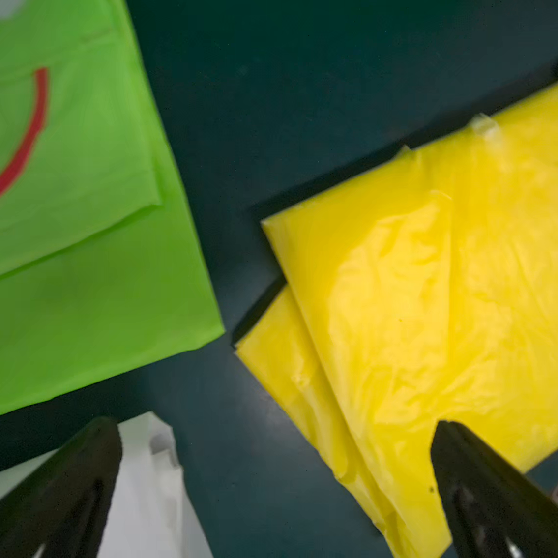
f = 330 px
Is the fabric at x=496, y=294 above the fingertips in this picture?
yes
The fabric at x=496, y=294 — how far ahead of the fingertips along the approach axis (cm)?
9.2 centimeters
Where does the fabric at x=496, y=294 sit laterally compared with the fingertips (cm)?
12.1 centimeters right
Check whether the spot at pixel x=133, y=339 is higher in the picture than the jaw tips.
yes
